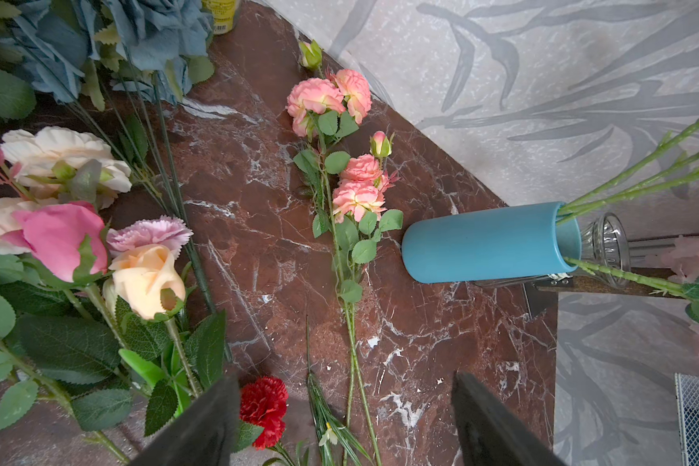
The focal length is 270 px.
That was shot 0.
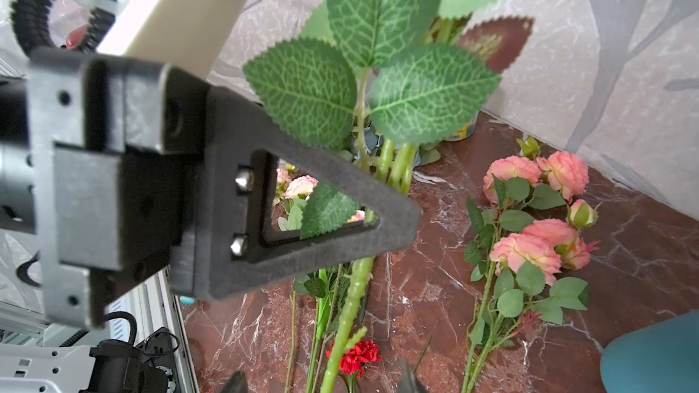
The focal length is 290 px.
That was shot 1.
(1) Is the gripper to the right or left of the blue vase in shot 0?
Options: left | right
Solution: left
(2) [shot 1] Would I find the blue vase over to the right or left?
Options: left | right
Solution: right
